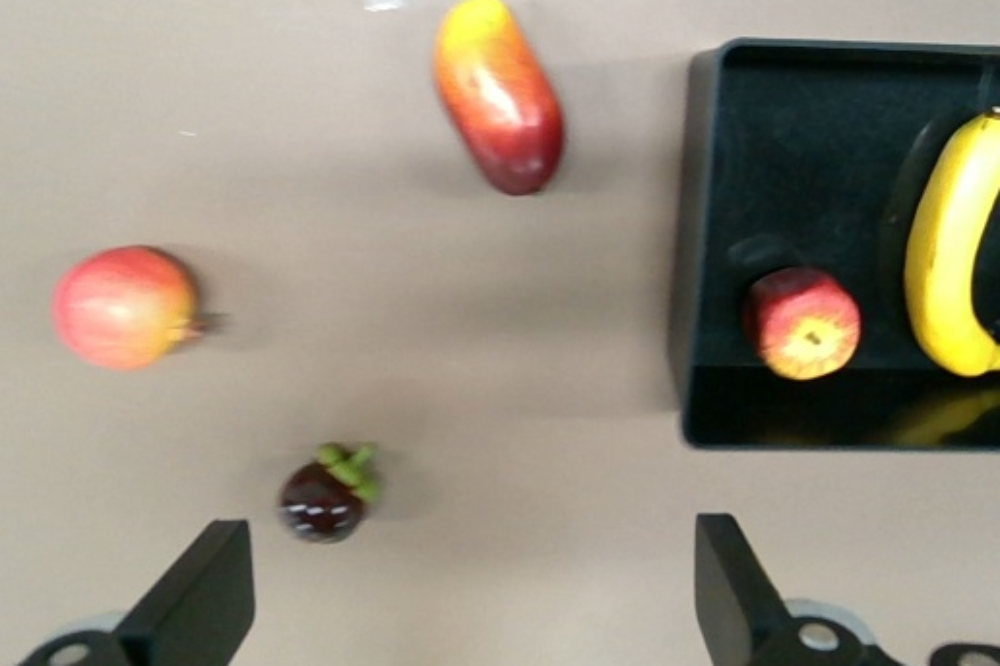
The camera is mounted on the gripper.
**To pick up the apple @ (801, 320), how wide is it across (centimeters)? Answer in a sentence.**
From the image, the width of the apple @ (801, 320) is estimated at 7.2 centimetres.

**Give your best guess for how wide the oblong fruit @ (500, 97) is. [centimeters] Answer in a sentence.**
The oblong fruit @ (500, 97) is roughly 6.1 centimetres across.

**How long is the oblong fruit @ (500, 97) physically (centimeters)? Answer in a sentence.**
The object referred to as the oblong fruit @ (500, 97) is roughly 11.9 centimetres long.

